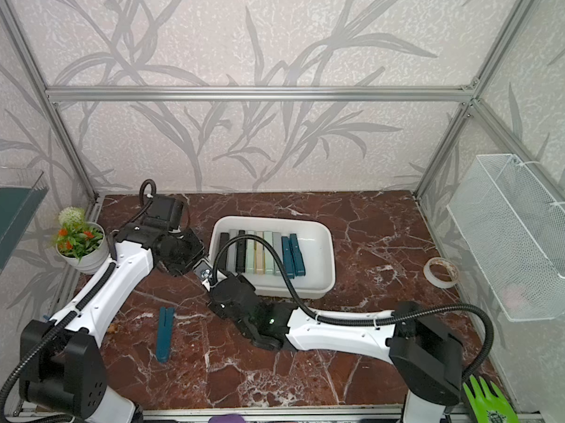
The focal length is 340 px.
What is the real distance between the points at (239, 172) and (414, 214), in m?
0.618
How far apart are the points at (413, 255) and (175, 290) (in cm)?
73.4
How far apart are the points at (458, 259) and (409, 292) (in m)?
0.222
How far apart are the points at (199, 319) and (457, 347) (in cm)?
61.5
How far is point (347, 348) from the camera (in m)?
0.536
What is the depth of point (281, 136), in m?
1.101
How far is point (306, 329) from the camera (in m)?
0.566
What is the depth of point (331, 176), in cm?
122.8
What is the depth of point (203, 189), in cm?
125.8
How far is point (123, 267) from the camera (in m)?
0.537
